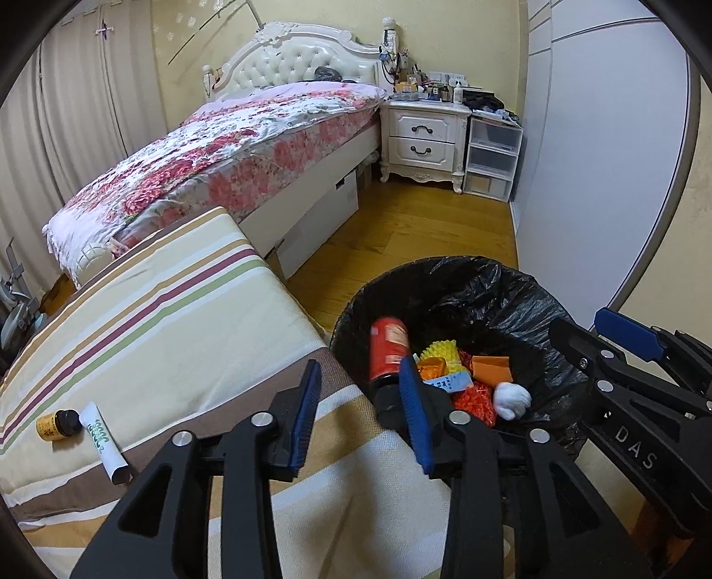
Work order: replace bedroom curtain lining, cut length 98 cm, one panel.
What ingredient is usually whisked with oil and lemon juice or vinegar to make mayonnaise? Egg yolk
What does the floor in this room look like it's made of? Wood
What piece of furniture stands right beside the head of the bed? A white nightstand with drawers
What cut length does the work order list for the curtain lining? The work order lists a cut length of 98 cm.
Less than 8.2 centimeters between the lens and the spot seen at (178, 312)? Yes or no? no
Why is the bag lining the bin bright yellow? The bag lining the bin is actually black, not yellow.
The white box seen at (321, 232) is how far from the camera in centimetres? Digits only. 121.7
From the camera's viewpoint, is the floral cover seen at (232, 152) closer in than the wooden floor seen at (423, 223)? Yes or no? yes
